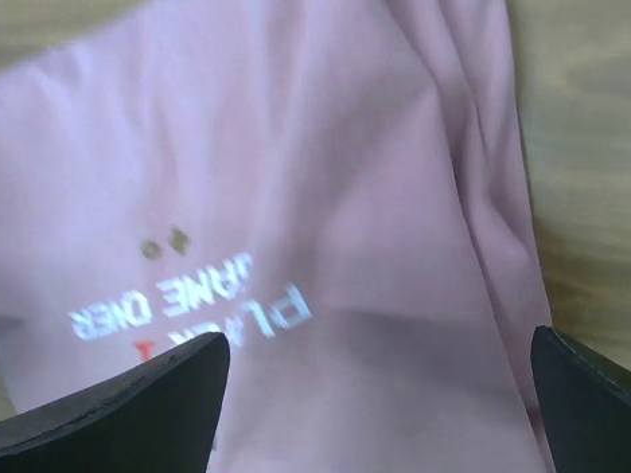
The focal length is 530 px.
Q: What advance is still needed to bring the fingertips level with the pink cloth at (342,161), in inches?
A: Approx. 2.7 in
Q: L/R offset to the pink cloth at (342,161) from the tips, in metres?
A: Left 0.013 m
